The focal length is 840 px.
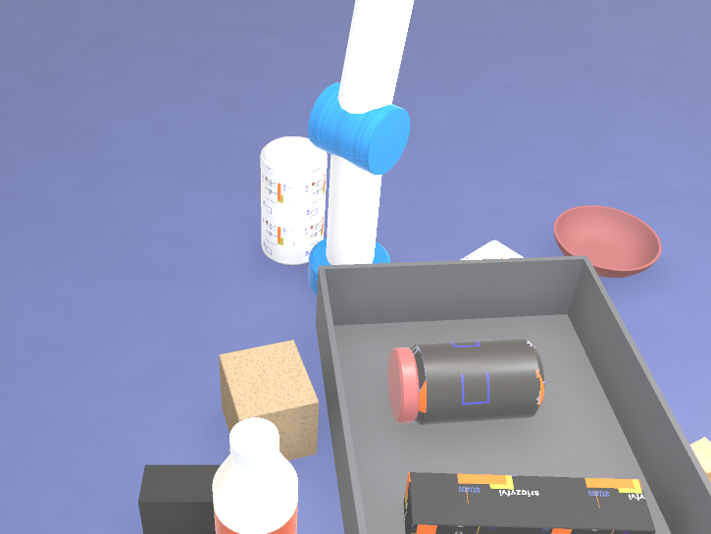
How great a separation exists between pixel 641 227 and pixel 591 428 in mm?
293

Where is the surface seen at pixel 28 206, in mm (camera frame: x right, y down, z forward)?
(-363, -67, 936)

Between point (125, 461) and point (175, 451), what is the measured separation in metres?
0.040

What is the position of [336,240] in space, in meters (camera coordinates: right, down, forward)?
(-0.018, -0.026, 0.810)

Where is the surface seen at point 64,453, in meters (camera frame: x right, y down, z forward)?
(-0.237, 0.151, 0.685)

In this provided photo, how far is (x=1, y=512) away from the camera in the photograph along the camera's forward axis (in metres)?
0.640

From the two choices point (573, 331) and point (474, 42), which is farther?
point (474, 42)

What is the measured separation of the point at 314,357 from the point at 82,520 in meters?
0.247

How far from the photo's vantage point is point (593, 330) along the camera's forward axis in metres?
0.786

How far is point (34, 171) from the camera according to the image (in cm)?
98.9

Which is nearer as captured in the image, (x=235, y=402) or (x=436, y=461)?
(x=235, y=402)

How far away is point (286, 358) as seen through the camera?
690 mm

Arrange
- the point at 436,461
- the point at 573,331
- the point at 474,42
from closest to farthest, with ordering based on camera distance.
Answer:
the point at 436,461, the point at 573,331, the point at 474,42

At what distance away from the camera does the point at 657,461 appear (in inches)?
26.56

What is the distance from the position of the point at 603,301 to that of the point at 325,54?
0.679m

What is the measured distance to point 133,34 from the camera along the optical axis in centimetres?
128.5

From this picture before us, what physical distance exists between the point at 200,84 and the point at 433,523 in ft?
2.529

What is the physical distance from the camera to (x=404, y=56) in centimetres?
128.6

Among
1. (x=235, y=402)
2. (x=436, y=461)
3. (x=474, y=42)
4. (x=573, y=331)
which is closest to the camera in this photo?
(x=235, y=402)

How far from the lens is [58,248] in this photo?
0.883m

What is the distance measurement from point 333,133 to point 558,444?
0.330 meters

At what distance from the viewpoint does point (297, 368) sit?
0.682m

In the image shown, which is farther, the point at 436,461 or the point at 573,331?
the point at 573,331
